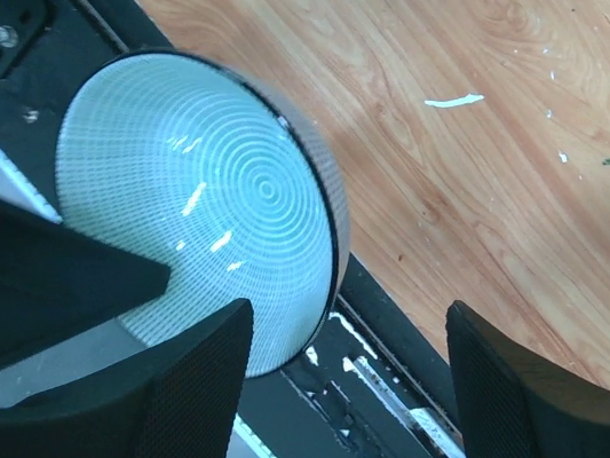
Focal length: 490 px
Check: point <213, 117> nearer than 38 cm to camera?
yep
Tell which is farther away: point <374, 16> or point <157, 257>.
point <374, 16>
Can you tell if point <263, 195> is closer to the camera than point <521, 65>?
yep
